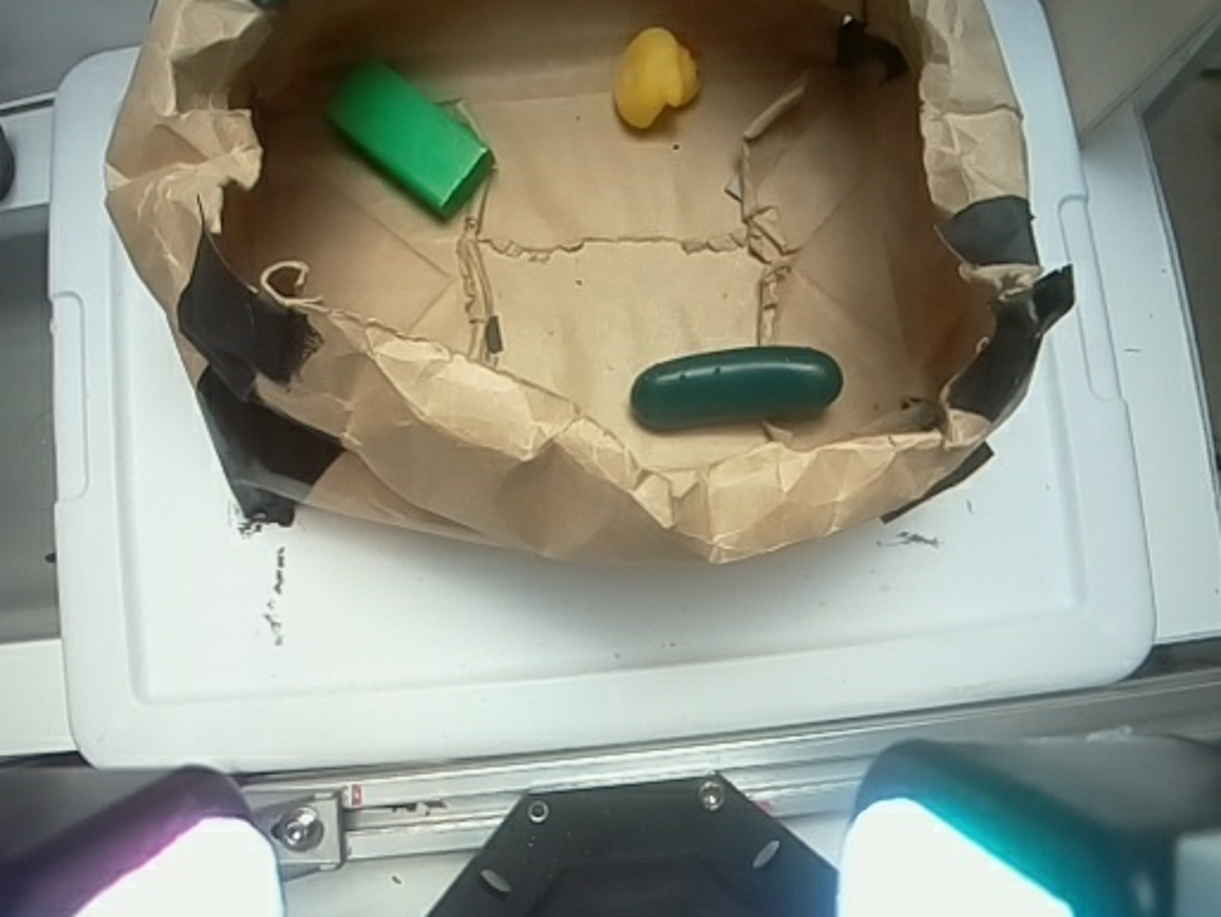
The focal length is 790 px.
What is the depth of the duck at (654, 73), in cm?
28.8
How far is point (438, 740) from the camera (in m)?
0.29
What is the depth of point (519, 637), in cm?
28.8
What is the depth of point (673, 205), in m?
0.30
